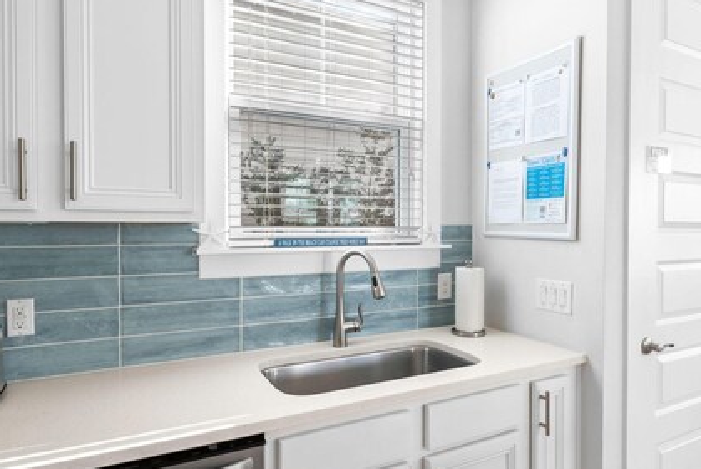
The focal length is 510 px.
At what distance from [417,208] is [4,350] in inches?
62.7

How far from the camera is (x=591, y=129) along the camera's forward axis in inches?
72.0

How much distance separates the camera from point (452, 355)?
1.98m

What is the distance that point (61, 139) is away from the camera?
1358 millimetres

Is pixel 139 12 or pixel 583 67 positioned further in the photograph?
pixel 583 67

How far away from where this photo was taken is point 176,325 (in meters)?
1.80

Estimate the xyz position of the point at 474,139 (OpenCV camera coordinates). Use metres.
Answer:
(0.59, -0.44, 2.39)

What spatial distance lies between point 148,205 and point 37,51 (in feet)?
1.52

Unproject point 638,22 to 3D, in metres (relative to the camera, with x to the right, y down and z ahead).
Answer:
(1.05, -0.77, 1.83)

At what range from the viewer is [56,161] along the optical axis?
1355mm

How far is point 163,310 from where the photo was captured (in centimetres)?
178

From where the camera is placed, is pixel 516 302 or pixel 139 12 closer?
pixel 139 12

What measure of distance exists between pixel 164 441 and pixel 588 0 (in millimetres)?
1944

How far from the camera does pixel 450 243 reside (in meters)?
2.35

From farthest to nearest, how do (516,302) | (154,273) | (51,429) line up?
1. (516,302)
2. (154,273)
3. (51,429)

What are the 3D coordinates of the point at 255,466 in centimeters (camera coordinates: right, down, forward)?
(-23, 57, 126)

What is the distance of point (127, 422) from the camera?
127 centimetres

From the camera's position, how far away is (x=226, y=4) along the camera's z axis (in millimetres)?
1885

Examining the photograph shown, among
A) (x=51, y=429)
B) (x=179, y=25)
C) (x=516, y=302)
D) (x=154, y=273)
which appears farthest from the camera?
(x=516, y=302)

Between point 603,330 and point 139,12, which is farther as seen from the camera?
point 603,330

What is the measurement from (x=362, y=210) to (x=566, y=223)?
82 centimetres

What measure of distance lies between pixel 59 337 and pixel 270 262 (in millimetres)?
720

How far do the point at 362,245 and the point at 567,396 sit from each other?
0.96 m
